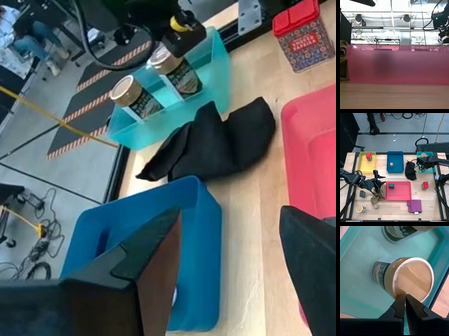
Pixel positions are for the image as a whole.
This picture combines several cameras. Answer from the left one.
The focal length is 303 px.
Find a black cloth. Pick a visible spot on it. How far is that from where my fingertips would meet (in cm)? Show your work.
Where the fingertips would meet: at (230, 223), depth ≈ 11.0 cm
Black cloth: at (214, 140), depth ≈ 43.3 cm
Ahead = object depth − fingertip depth = 43.3 − 11.0 = 32.3 cm
Right of the fingertips ≈ 0.6 cm
Down from the fingertips ≈ -6.2 cm
Distance = √(ahead² + right² + down²) = √(32.3² + 0.6² + (-6.2)²) = 32.9 cm
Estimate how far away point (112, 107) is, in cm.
288.9
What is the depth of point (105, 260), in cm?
6.5
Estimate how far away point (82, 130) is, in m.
3.03
